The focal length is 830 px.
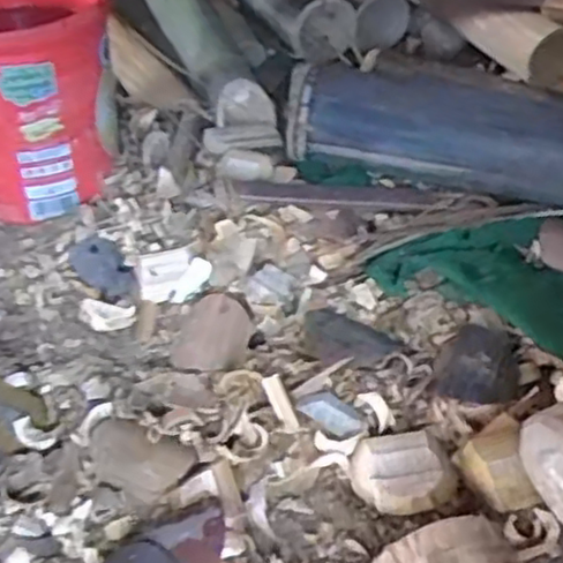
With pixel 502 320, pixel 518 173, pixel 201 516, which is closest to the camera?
pixel 201 516

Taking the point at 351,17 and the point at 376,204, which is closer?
the point at 376,204

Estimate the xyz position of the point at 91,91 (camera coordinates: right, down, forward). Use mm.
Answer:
(-133, -133, 573)

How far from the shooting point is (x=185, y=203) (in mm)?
606

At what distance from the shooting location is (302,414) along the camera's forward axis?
478mm

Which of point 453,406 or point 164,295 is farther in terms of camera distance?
point 164,295

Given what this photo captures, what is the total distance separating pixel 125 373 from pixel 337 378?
0.436 ft

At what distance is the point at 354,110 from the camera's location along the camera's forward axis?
58.9 cm

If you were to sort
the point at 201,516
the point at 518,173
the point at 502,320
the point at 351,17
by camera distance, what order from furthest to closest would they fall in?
the point at 351,17 → the point at 518,173 → the point at 502,320 → the point at 201,516

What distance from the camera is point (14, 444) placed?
467 millimetres

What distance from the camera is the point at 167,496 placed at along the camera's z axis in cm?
45.3

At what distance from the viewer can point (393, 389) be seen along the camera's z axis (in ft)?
1.61

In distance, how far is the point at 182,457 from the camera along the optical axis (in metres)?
0.46

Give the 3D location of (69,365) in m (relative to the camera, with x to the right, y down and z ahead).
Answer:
(-0.133, 0.052, 0.514)

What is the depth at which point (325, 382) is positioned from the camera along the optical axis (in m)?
0.50

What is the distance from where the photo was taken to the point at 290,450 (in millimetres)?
469

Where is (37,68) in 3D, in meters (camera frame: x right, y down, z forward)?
(-0.159, -0.139, 0.530)

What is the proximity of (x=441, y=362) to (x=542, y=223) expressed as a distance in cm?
14.7

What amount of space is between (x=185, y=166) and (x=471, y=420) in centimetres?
29.6

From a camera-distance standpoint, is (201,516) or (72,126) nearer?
(201,516)

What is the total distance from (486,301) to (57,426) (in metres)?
0.28

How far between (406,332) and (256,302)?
9.7 cm

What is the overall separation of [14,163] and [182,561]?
309 mm
